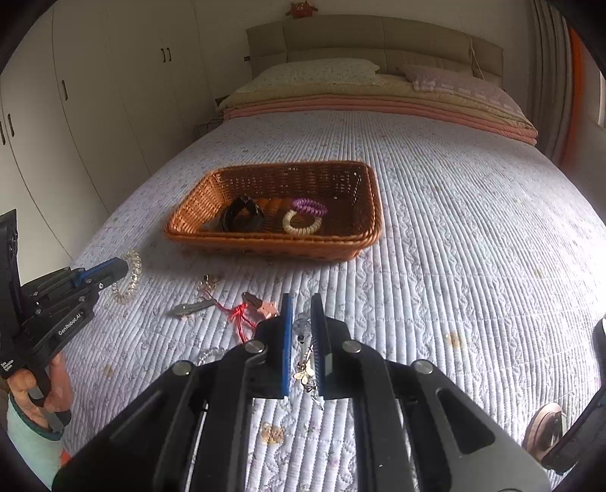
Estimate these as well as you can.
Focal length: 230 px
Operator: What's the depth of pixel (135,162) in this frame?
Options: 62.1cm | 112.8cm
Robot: 112.8cm
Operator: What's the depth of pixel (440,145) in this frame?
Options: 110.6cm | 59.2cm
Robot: 59.2cm
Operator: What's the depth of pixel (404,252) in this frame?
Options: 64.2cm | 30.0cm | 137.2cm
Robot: 30.0cm
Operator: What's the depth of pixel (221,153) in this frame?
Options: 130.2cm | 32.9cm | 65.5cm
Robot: 65.5cm
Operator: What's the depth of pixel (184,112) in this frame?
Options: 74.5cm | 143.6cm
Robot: 143.6cm
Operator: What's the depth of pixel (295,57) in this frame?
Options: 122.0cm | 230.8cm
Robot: 122.0cm
